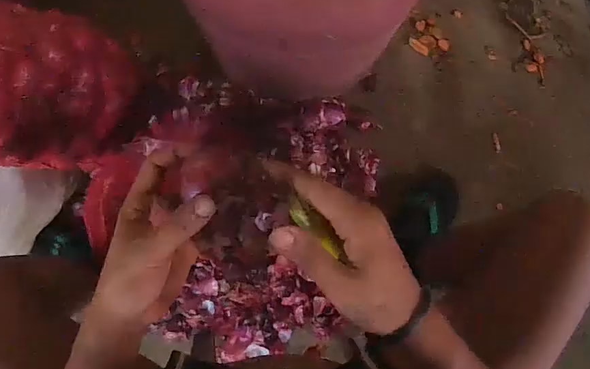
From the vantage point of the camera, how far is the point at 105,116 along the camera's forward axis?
23.54 inches

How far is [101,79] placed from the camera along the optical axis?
573mm

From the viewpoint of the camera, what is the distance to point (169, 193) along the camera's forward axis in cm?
31.0

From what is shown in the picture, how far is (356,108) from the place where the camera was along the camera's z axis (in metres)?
0.871

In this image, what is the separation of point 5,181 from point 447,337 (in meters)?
0.703

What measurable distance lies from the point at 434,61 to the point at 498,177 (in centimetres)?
29.7

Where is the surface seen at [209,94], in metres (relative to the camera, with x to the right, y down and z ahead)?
(-0.171, -0.188, 0.844)

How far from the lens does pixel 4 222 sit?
63.4 centimetres

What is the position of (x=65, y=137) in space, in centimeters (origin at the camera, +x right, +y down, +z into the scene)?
(-32.5, -7.8, 54.3)

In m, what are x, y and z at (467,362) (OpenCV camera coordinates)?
(0.137, 0.129, 0.283)

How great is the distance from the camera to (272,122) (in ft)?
2.540

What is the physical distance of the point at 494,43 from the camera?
3.158ft

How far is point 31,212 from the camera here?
70.4 centimetres

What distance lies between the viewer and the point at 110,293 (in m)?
0.284
